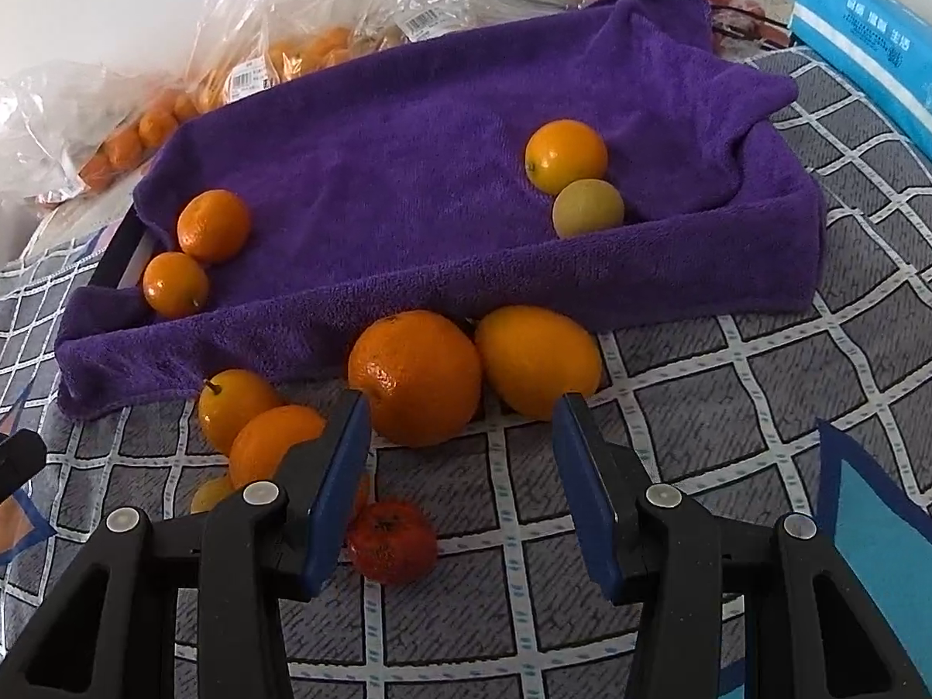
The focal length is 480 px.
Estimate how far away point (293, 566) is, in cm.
6.2
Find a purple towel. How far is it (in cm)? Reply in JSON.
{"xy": [421, 158], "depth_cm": 24.3}
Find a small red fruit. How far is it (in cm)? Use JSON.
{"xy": [391, 542], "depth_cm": 11.0}
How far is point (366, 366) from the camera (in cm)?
13.4
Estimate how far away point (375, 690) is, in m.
0.093
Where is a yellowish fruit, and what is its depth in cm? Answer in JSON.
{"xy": [589, 210], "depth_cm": 16.2}
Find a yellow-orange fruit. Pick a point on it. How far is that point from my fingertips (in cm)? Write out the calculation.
Where the fingertips would meet: pixel (464, 414), depth ≈ 12.9 cm
Yellow-orange fruit: pixel (538, 363), depth ≈ 13.0 cm
Forward = object depth - fingertip depth = 13.0 - 12.9 = 0.1 cm
Right of the fingertips ≈ 2.1 cm
Down from the fingertips ≈ -1.4 cm
Total distance = √(forward² + right² + down²) = √(0.1² + 2.1² + (-1.4)²) = 2.5 cm
